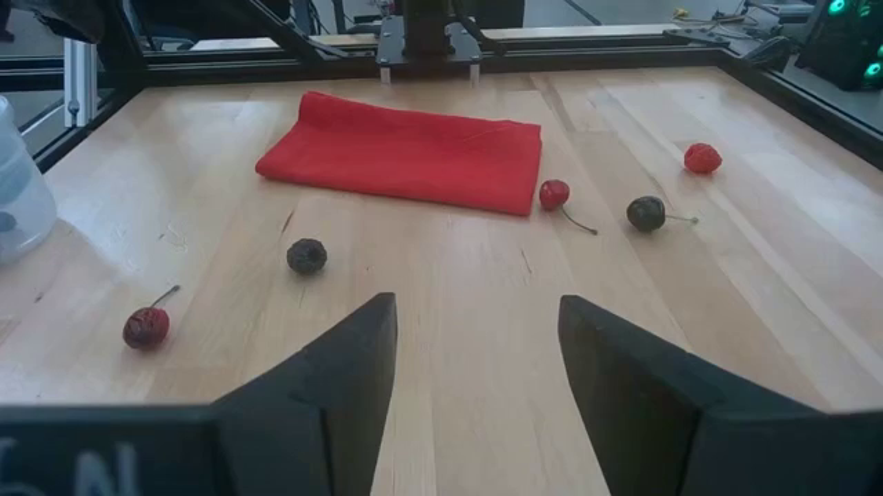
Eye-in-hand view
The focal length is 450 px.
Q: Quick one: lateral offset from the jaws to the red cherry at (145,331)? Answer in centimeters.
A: 17.0 centimeters left
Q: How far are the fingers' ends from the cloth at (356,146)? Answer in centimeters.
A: Approx. 31.8 centimeters
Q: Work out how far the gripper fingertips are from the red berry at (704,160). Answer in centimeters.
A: Approx. 34.5 centimeters
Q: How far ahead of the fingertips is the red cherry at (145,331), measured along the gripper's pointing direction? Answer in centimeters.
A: Approx. 11.3 centimeters
